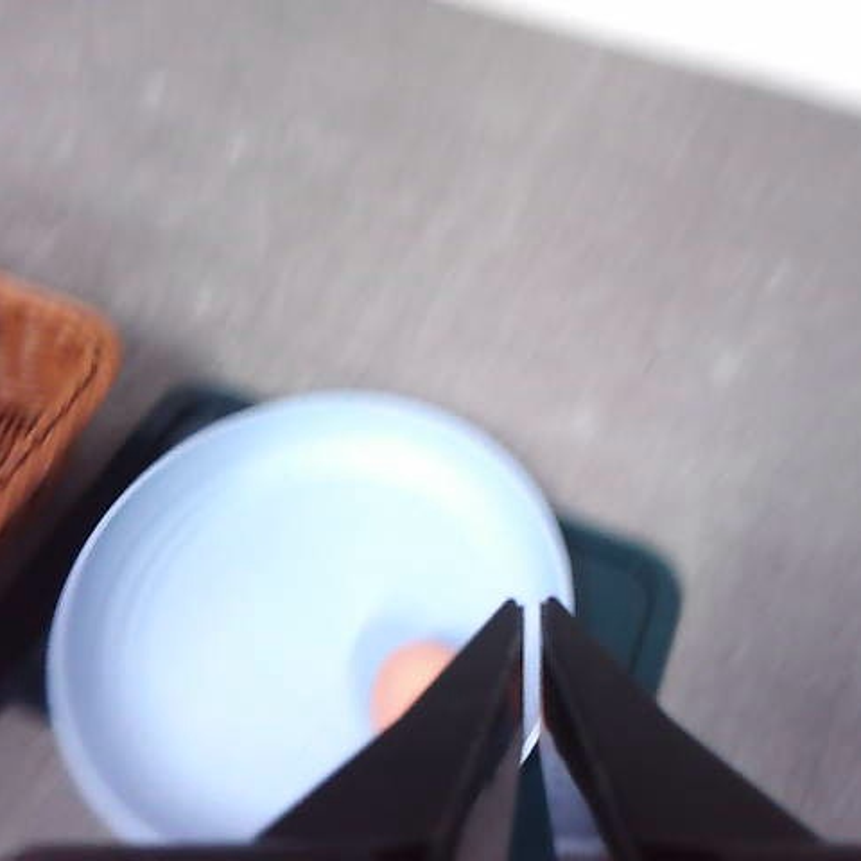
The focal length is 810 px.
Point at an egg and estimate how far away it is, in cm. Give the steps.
Location: (418, 662)
Endpoints: (371, 712), (435, 641)
Apparent size = √((435 - 371)² + (712 - 641)²) = 96 px
Actual size ≈ 3.7 cm
Depth = focal length · actual size / apparent size = 810 · 3.7 / 96 = 31.2 cm
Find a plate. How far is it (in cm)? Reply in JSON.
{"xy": [320, 533], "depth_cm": 36.2}
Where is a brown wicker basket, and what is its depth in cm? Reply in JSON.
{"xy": [29, 366], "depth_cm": 36.7}
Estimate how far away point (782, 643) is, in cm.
36.2
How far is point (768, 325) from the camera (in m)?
0.47
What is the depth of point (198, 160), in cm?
50.8
